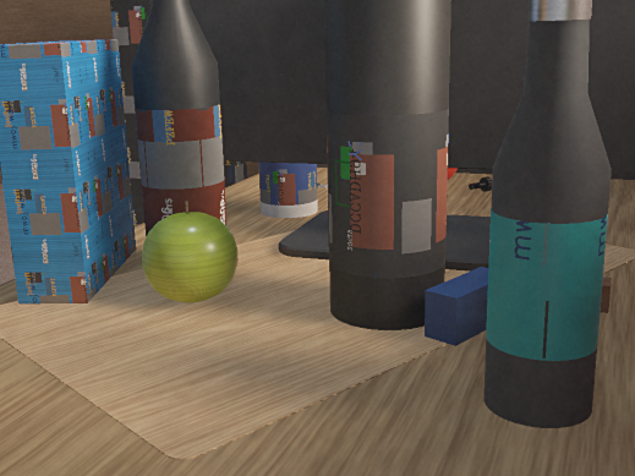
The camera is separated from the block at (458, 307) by 53 cm.
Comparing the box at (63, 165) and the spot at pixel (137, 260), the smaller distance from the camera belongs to the box at (63, 165).
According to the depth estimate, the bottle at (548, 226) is 40 cm from the camera.
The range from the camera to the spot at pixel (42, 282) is 63 cm.
